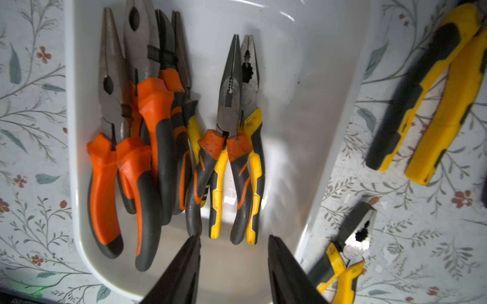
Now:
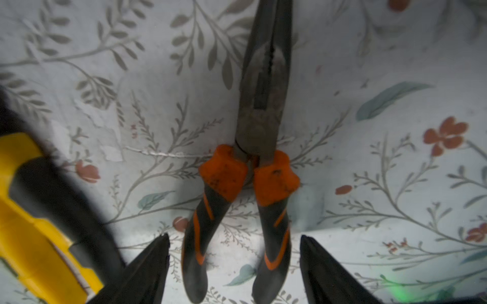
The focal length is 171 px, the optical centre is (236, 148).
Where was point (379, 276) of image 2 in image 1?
out of view
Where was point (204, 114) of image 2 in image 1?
[431, 272]
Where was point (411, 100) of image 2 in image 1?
out of view
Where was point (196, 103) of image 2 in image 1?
[431, 268]
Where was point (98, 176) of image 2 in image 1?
[364, 273]
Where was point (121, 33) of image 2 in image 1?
[422, 238]
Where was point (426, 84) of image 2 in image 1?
out of view
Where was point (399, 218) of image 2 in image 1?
out of view
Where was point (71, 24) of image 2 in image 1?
[408, 228]
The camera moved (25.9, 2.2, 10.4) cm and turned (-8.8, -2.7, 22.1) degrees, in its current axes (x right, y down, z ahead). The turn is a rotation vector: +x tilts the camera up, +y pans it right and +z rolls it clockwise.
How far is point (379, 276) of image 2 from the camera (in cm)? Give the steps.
Same point in image 1: out of view, so can't triangulate
Depth by eye ≈ 12.3 cm
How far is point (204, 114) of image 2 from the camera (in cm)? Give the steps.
Same point in image 1: (431, 272)
Lens distortion: small, but non-square pixels can throw off triangulation
Depth by eye ≈ 7.9 cm
